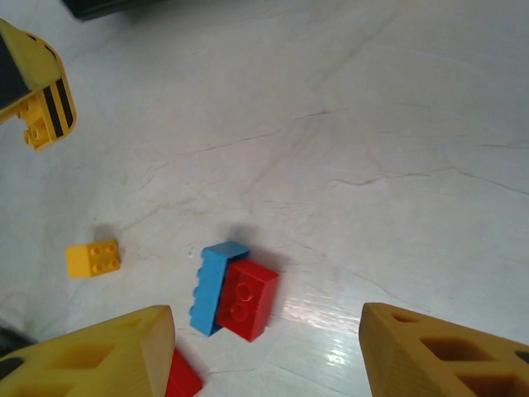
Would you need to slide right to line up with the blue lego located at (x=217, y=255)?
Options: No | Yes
No
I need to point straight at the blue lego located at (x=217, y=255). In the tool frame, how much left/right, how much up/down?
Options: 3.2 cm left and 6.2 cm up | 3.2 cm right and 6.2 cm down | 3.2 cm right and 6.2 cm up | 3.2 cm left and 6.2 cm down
3.2 cm left and 6.2 cm down
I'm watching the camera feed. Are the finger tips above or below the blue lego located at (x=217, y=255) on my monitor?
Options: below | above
below
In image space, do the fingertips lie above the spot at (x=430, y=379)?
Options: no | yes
yes
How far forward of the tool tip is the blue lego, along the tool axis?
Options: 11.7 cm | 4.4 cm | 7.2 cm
11.7 cm
